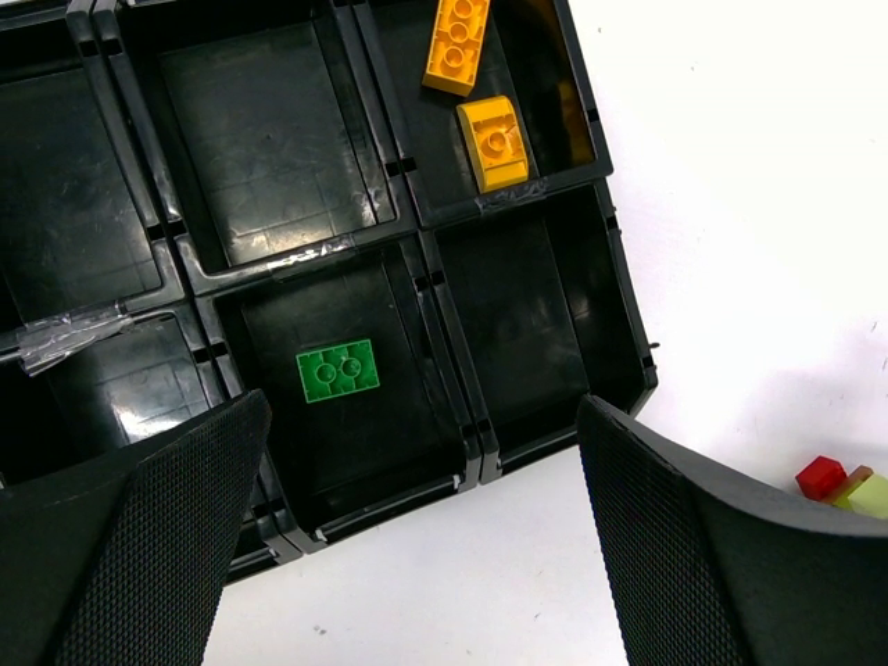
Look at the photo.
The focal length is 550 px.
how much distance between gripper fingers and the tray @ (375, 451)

24.0 cm

